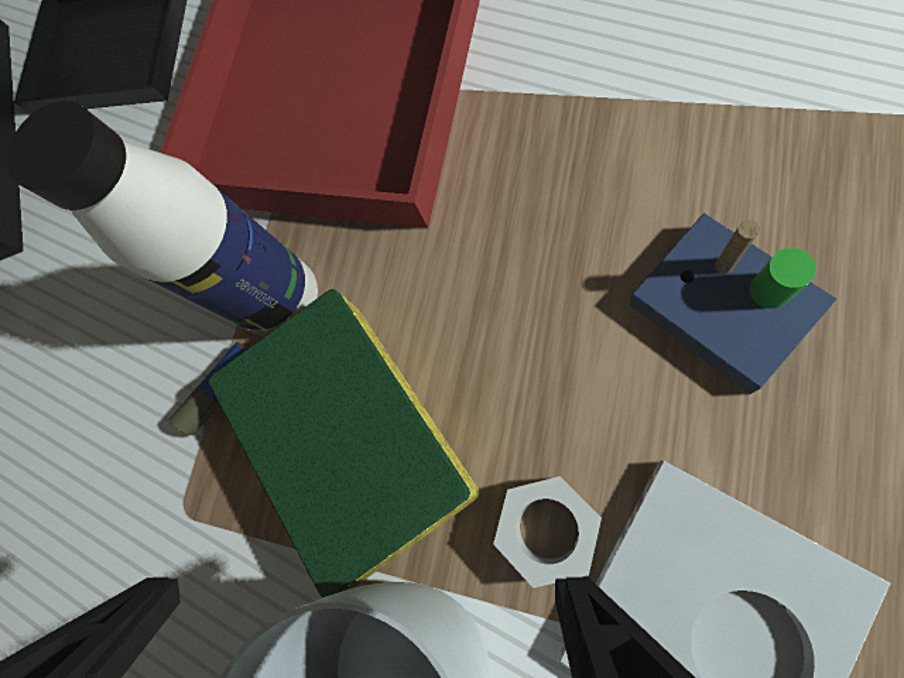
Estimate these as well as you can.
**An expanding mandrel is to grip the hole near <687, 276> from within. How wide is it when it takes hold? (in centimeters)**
0.6 cm

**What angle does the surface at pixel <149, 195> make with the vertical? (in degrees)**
19°

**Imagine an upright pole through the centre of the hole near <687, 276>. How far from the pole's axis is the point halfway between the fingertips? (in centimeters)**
14.7 cm

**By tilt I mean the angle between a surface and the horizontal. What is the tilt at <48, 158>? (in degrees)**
0°

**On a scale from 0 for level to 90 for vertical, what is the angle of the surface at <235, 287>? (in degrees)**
90°

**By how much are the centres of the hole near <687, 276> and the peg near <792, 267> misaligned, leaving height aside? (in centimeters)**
3.3 cm

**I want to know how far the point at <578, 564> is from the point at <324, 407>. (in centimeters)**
12.3 cm

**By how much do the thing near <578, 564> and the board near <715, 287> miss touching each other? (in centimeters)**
8.1 cm

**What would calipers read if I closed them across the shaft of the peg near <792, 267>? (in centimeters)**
1.6 cm

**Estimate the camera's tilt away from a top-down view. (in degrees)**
19°

